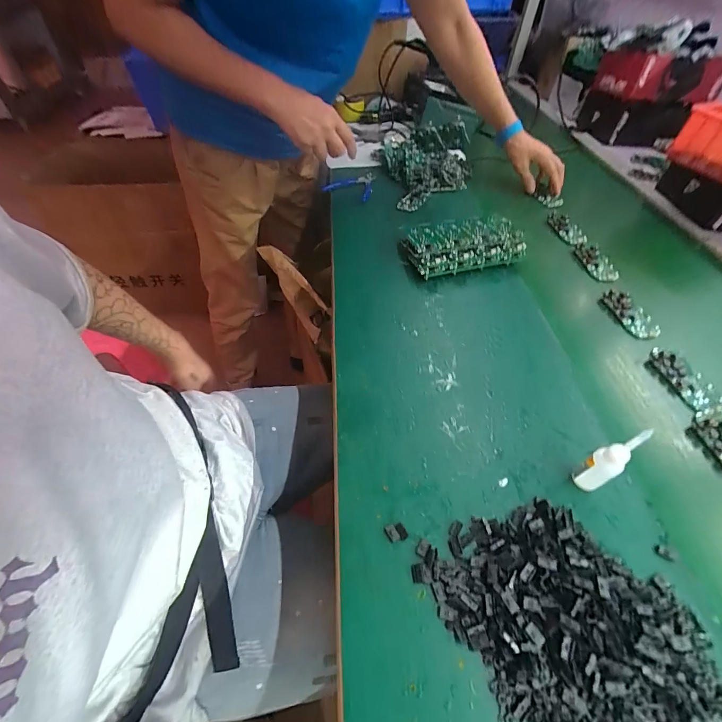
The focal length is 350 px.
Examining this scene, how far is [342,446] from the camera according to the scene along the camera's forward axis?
0.36 metres

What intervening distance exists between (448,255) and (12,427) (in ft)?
1.74

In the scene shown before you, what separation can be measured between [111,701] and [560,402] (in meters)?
0.53

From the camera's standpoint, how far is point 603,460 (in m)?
0.32

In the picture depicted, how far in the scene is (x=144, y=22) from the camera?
457mm

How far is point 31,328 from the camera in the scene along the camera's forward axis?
0.571 ft

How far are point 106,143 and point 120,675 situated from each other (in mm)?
2123

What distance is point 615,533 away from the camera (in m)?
0.32

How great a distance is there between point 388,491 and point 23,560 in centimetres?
25.5

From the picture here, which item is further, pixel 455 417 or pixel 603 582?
pixel 455 417

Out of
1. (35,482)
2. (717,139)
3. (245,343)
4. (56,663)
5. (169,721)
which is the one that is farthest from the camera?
(245,343)

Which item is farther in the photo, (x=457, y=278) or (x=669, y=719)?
(x=457, y=278)

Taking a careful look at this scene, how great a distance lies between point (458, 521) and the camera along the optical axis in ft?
1.05

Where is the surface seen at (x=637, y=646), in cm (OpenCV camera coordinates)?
(19.7, 20.4, 25.1)

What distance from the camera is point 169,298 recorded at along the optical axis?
56.28 inches

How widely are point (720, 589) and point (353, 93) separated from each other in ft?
3.99

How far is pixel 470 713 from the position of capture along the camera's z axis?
24.2 cm

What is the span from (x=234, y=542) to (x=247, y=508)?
38 millimetres

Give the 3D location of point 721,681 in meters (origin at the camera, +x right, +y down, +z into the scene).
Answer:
(0.258, 0.230, 0.251)

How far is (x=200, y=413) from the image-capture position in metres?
0.44

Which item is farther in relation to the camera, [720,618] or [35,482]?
[720,618]

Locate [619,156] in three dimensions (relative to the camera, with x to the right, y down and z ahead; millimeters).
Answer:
(714, -565, 967)

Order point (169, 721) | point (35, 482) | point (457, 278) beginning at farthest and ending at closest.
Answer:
point (457, 278), point (169, 721), point (35, 482)
